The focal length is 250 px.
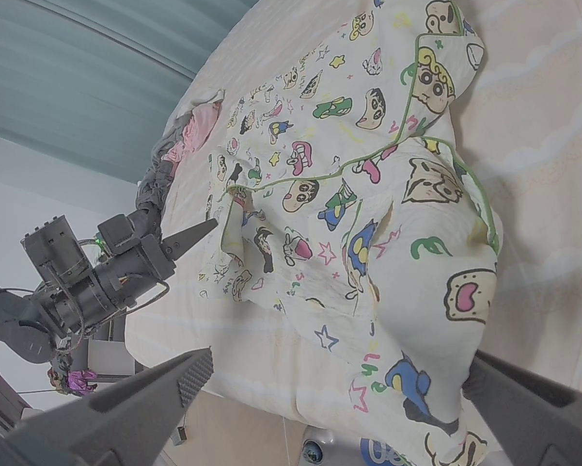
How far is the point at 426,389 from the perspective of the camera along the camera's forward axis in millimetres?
73

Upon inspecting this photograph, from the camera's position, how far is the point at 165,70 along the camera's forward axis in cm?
142.4

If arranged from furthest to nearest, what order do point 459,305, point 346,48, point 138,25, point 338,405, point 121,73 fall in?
1. point 121,73
2. point 138,25
3. point 346,48
4. point 338,405
5. point 459,305

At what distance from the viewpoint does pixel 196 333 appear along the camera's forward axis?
17.03 inches

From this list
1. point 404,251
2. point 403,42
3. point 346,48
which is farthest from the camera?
point 346,48

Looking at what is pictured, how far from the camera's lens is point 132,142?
1975 millimetres

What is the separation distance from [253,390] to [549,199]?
35.9cm

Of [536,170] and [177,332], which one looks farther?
[177,332]

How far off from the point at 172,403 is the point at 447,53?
266 mm

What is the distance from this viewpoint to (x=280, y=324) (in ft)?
0.887

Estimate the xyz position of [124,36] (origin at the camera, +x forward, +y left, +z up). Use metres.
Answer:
(1.142, 1.069, 1.183)

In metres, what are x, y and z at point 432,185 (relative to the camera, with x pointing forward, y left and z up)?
(0.119, -0.075, 0.025)

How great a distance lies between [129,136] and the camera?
190.1cm

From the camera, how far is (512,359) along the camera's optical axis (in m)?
0.107

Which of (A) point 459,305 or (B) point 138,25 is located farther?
(B) point 138,25

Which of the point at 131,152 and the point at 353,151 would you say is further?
the point at 131,152

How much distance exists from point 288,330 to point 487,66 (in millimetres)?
316

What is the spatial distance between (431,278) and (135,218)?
947 mm

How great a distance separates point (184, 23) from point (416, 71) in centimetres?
166.0

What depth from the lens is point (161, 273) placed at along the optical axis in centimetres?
27.4

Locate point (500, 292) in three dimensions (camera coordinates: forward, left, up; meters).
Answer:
(0.124, -0.133, -0.039)

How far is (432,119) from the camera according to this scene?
0.549 feet

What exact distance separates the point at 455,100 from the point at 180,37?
1.728m
